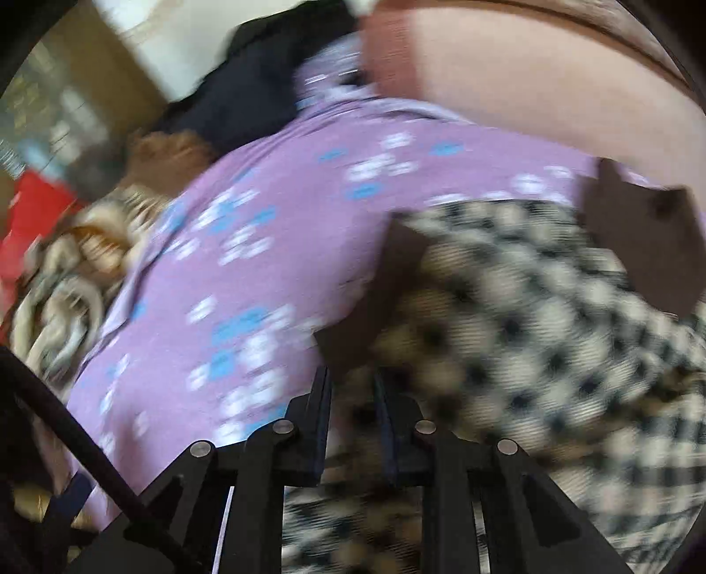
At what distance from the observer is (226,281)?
0.782 ft

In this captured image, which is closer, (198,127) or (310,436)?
(310,436)

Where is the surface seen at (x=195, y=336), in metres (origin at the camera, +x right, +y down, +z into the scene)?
(-0.141, 0.030, 0.220)

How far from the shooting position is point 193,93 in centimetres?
41.9

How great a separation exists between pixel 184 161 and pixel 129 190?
116mm

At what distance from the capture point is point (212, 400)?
0.606 feet

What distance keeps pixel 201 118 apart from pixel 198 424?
43.8cm

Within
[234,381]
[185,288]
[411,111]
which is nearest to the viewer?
[234,381]

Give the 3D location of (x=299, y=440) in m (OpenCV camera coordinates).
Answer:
(-0.015, 0.043, 0.076)

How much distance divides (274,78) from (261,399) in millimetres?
469

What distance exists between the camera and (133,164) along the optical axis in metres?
0.37

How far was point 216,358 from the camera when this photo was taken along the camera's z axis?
202mm

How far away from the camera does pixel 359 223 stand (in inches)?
8.70

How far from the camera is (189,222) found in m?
0.30

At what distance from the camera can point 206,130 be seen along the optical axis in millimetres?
322

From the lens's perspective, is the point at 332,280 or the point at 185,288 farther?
the point at 185,288

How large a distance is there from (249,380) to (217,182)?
27.5 centimetres
